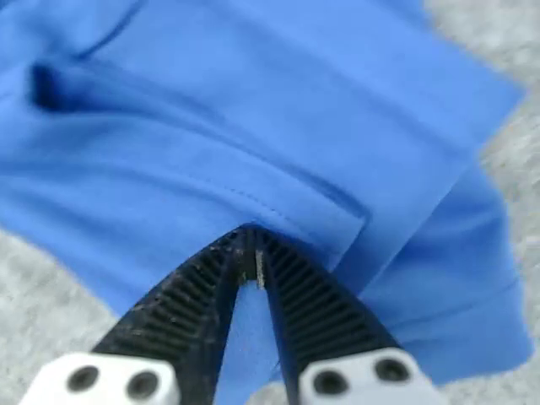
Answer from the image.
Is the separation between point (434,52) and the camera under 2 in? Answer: no
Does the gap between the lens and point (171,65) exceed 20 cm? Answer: no
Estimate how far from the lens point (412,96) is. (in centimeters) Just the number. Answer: 10.7
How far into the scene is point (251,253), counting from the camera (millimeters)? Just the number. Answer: 122
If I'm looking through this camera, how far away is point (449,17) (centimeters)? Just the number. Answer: 10.3
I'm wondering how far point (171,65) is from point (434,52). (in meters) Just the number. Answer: 0.072
